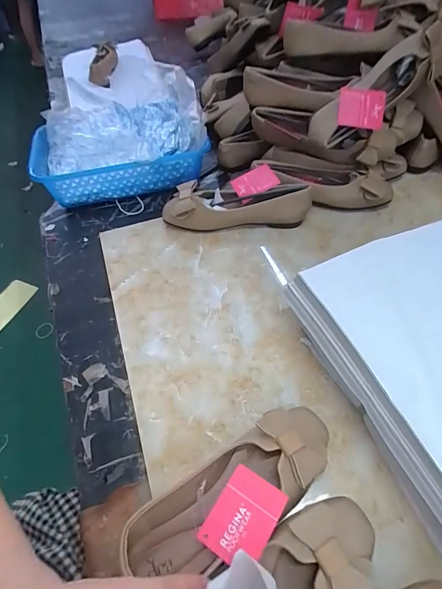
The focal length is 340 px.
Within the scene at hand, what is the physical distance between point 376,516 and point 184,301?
34.6cm

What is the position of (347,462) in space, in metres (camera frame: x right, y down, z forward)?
(0.139, 0.184, 0.374)

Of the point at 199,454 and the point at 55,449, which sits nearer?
the point at 199,454

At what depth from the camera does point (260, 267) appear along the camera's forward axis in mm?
552

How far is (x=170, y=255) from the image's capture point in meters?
0.58

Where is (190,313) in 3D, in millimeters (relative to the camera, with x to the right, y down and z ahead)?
(-45, 27, 503)

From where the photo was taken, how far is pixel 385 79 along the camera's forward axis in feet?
1.83

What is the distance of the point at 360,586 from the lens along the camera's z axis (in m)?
0.28

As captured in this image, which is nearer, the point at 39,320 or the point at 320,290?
the point at 320,290

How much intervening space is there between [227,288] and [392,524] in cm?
34.2

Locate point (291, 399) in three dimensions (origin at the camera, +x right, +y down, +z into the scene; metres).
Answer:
(0.087, 0.129, 0.423)

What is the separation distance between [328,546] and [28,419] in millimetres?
1279

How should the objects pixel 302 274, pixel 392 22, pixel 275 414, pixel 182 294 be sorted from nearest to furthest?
pixel 275 414 → pixel 302 274 → pixel 182 294 → pixel 392 22

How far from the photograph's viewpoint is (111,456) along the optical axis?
0.40 metres

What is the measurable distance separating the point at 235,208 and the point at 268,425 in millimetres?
369

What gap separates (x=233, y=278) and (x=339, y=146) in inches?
12.74

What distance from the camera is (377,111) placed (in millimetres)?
544

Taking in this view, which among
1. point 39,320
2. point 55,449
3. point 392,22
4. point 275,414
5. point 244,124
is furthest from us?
point 39,320

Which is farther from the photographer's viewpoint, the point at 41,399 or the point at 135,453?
the point at 41,399

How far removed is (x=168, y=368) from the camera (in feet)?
1.48

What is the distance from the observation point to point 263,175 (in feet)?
2.02

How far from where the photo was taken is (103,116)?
701mm

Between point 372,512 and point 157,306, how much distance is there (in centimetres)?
36.1
